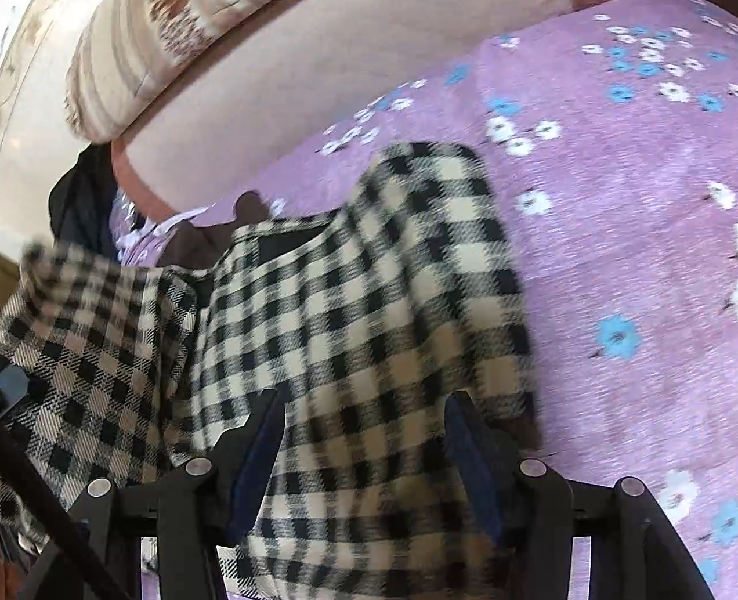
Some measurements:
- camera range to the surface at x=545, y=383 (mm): 171
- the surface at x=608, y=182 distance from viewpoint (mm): 187
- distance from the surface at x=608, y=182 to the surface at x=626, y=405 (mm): 141
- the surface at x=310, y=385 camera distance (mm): 209
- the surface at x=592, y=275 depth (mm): 175
